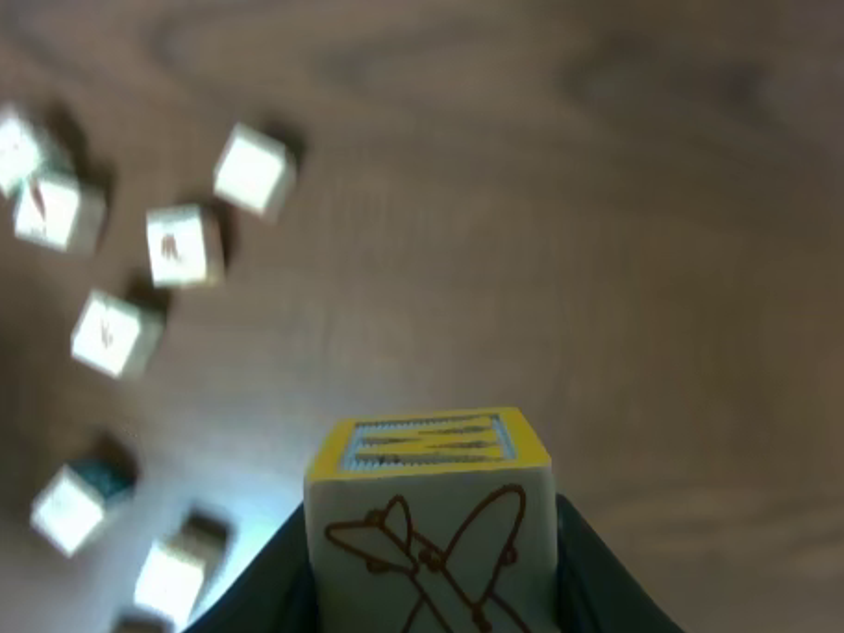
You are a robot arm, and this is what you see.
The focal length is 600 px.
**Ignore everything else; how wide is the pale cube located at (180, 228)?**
3.5 cm

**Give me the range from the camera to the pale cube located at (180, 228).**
31.3 cm

